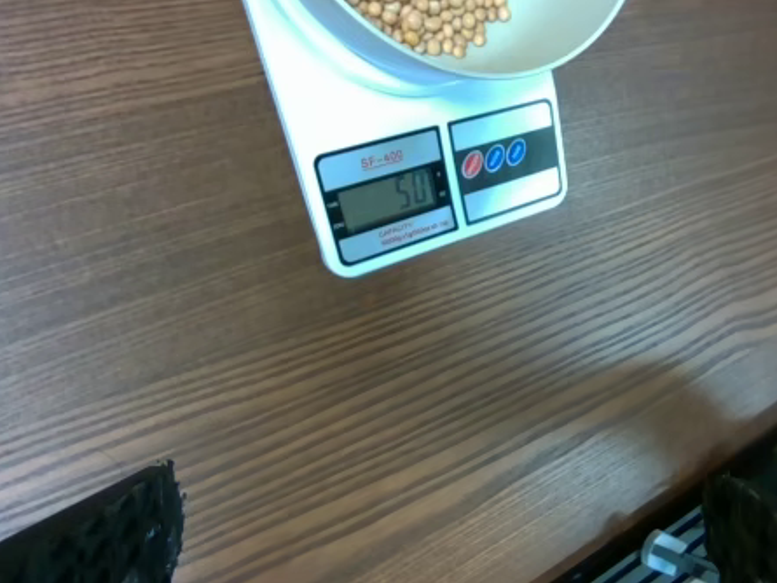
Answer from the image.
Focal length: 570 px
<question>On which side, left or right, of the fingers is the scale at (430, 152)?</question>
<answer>Left.</answer>
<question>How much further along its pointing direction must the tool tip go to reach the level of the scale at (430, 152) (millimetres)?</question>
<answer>223 millimetres.</answer>
